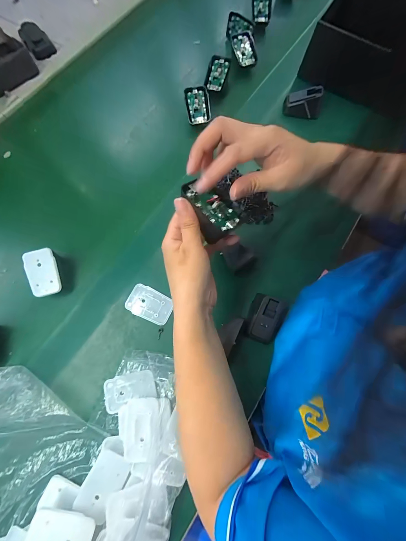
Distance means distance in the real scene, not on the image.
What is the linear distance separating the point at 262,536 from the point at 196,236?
241 millimetres

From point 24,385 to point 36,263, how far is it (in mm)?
173

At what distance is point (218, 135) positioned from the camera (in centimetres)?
20.7

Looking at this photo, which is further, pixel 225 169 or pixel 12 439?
pixel 12 439

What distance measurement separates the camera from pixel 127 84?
675 mm

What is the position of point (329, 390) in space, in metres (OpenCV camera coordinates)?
(0.099, 0.094, 0.175)

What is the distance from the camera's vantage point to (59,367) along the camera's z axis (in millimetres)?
325

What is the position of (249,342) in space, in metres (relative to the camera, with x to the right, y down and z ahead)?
(0.067, 0.102, 0.317)

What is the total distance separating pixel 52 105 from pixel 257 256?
0.64m

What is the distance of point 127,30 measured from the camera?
57.5 cm

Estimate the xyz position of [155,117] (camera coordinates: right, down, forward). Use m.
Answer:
(-0.168, -0.545, 0.796)

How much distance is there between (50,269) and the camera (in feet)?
1.10

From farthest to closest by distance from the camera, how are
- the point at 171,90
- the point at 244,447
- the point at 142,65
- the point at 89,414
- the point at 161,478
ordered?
the point at 171,90 > the point at 142,65 > the point at 89,414 > the point at 161,478 > the point at 244,447

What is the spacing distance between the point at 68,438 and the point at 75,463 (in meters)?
0.03

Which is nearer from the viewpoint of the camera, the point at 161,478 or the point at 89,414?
the point at 161,478

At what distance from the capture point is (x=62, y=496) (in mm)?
267

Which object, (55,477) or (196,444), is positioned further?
(55,477)

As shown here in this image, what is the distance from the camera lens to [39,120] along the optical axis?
22.30 inches

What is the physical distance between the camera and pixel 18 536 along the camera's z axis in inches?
9.74

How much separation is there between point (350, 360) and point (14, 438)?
39.7 centimetres

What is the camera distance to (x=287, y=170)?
0.21 m

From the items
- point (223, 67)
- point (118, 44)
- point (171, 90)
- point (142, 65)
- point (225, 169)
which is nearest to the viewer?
point (225, 169)

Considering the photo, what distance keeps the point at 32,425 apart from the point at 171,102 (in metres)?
0.98
